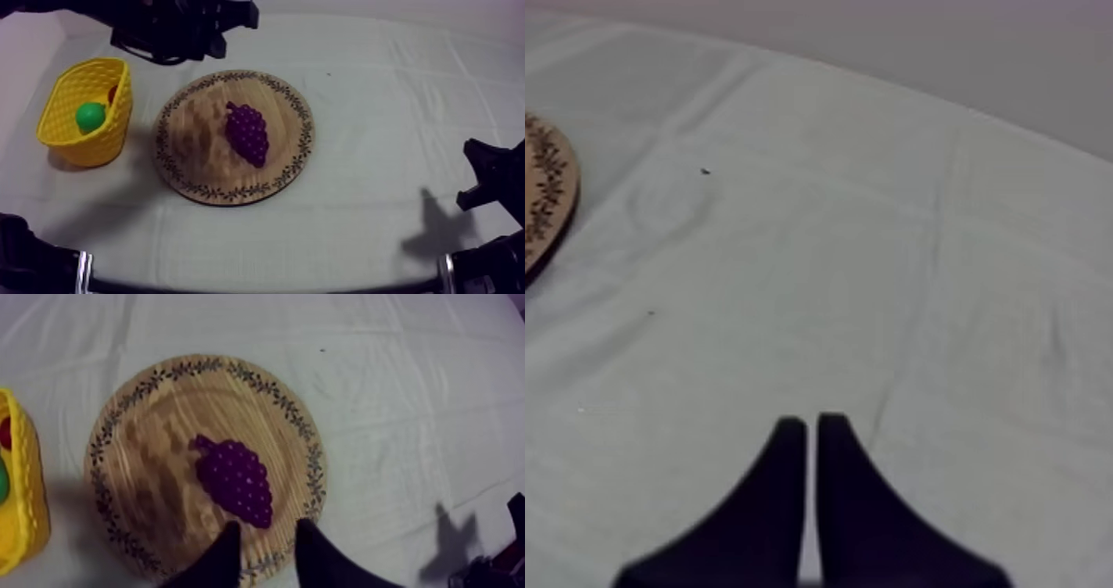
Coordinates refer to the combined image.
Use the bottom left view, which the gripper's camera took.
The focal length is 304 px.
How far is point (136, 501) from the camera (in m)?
0.371
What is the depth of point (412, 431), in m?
0.485
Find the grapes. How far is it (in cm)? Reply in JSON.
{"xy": [233, 480], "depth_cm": 37.3}
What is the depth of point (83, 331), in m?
0.402
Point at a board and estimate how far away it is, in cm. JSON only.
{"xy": [157, 450], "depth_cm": 39.2}
